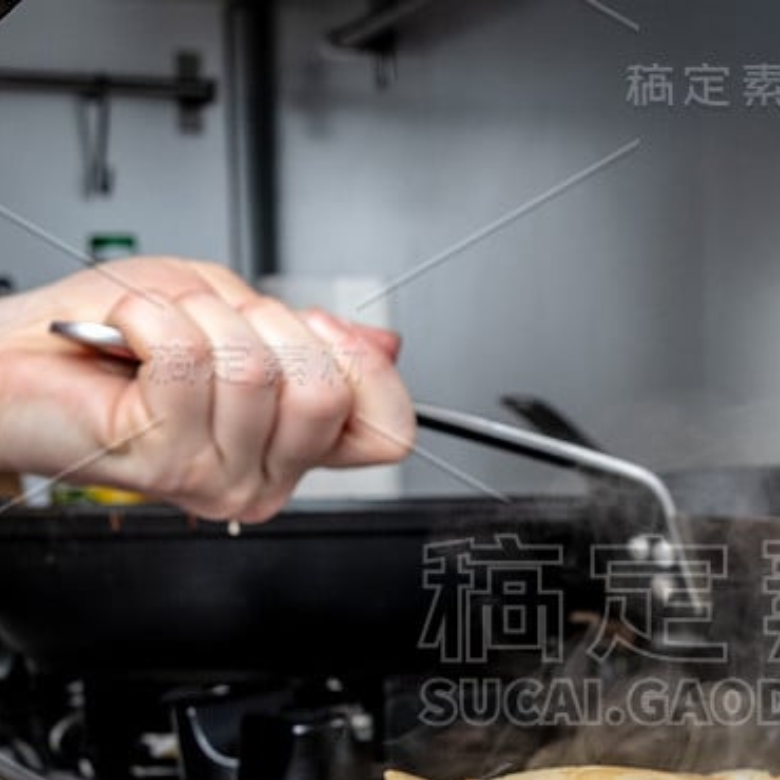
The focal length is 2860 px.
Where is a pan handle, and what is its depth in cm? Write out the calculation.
Position in the image: (475, 435)
Endpoints: (57, 321), (671, 504)
Size in pixels = sqrt((671 - 57)**2 + (504 - 321)**2) = 641 px
Actual size ~ 18.3 cm
Depth = focal length * actual size / size in pixels = 2860 * 18.3 / 641 = 81.7 cm
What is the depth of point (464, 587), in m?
0.919
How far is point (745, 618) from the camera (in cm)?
86.3
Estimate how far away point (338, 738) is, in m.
0.833
